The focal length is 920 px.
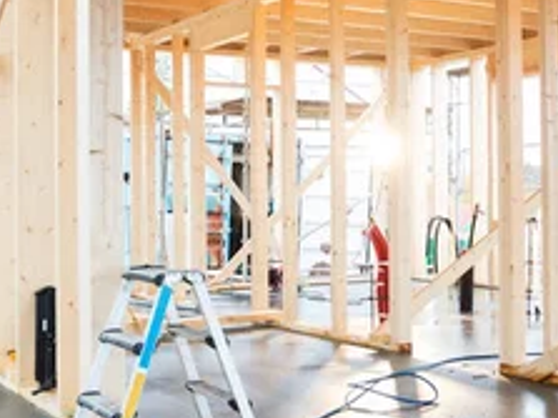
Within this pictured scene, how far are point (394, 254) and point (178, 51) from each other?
13.0 feet

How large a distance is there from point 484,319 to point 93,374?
5576 millimetres

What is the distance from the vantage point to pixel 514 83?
584 cm

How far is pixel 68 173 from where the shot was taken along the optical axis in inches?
171

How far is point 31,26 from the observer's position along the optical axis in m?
5.07

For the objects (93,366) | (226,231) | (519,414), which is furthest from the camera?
(226,231)

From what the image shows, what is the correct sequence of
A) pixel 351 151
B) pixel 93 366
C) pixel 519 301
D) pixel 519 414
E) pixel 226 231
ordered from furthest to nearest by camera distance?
1. pixel 351 151
2. pixel 226 231
3. pixel 519 301
4. pixel 519 414
5. pixel 93 366

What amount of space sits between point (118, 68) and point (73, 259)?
94 centimetres

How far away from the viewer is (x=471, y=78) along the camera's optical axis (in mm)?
11593

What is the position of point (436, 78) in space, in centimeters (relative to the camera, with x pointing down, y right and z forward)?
(-170, 203, 1221)

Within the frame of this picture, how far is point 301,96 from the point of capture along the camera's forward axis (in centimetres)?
1639

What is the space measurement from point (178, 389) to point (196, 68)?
4619mm

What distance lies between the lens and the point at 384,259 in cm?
874

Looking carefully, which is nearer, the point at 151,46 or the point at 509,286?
the point at 509,286

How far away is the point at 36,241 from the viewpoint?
5018 mm

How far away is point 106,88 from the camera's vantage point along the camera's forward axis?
162 inches

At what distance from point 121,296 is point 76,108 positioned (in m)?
0.95

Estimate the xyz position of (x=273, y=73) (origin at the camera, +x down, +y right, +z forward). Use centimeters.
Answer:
(-214, -10, 1458)

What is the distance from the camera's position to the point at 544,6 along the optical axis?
5.61 meters

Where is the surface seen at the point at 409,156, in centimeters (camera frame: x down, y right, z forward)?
(-38, 91, 664)

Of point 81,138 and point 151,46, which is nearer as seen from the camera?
point 81,138

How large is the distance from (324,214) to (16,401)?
14.4 metres

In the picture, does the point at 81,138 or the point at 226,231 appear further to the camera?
the point at 226,231
